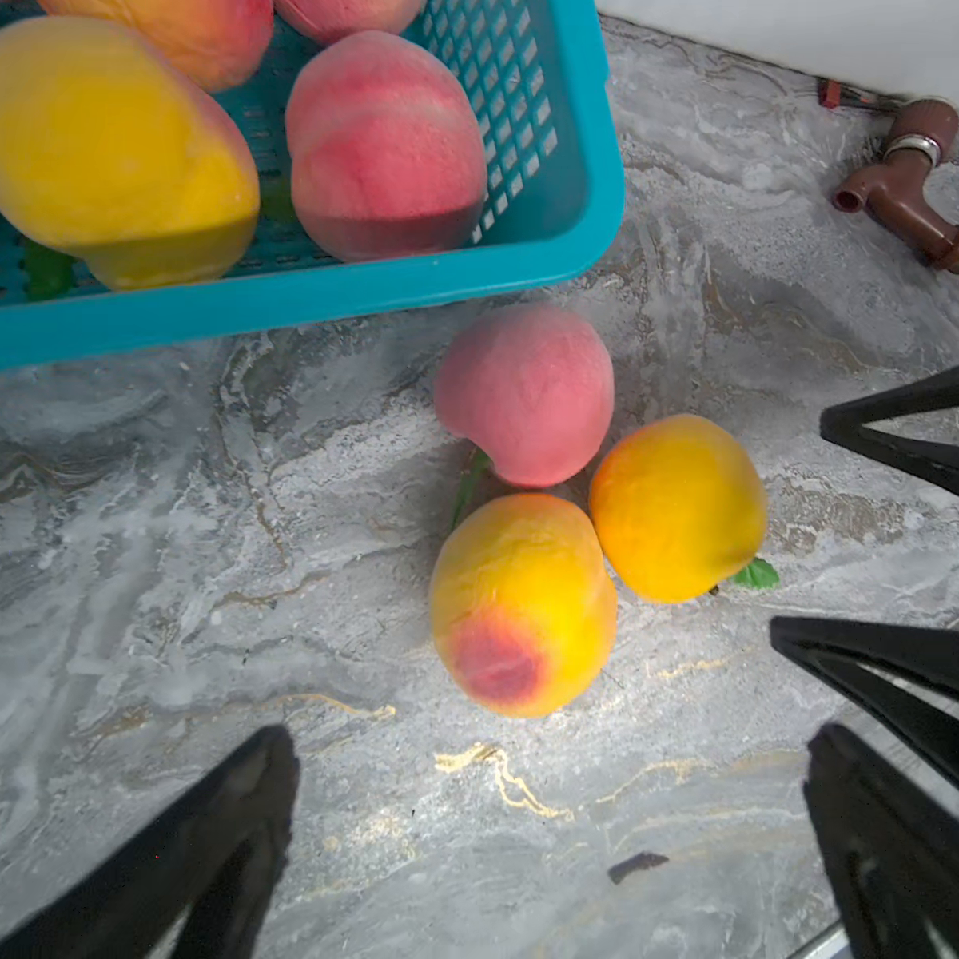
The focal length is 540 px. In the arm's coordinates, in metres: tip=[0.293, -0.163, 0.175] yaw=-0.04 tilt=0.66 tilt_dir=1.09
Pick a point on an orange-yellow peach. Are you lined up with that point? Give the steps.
Orange-yellow peach: at (523, 594)
Where the gripper would land, going straight down: (465, 639)
Offset right in the image ≈ 0.019 m
Offset up in the image ≈ 0.015 m
Image right, in the arm's axes = (cos(yaw), sin(yaw)) = (cos(-0.04), sin(-0.04)) = (0.999, -0.040)
Image up, in the arm's axes = (-sin(yaw), cos(yaw)) = (0.040, 0.999)
Move = offset right × image right + offset up × image up = 0.019 × (0.999, -0.040) + 0.015 × (0.040, 0.999) = (0.020, 0.014) m
Target = tip + move = (0.293, -0.163) + (0.020, 0.014) = (0.313, -0.149) m
Distance to move = √(0.020² + 0.014²) = 0.024 m
Lined up (within 0.02 m)? 0.024 ≥ 0.02, so no
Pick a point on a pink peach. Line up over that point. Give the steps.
Pink peach: at (389, 171)
Where the gripper would land, going straight down: (465, 639)
Offset right in the image ≈ -0.031 m
Offset up in the image ≈ 0.154 m
Image right, in the arm's axes = (cos(yaw), sin(yaw)) = (cos(-0.04), sin(-0.04)) = (0.999, -0.040)
Image up, in the arm's axes = (-sin(yaw), cos(yaw)) = (0.040, 0.999)
Move = offset right × image right + offset up × image up = -0.031 × (0.999, -0.040) + 0.154 × (0.040, 0.999) = (-0.025, 0.155) m
Target = tip + move = (0.293, -0.163) + (-0.025, 0.155) = (0.268, -0.008) m
Distance to move = √((-0.025)² + 0.155²) = 0.157 m
Lined up to begin with (within 0.02 m)? 0.157 ≥ 0.02, so no
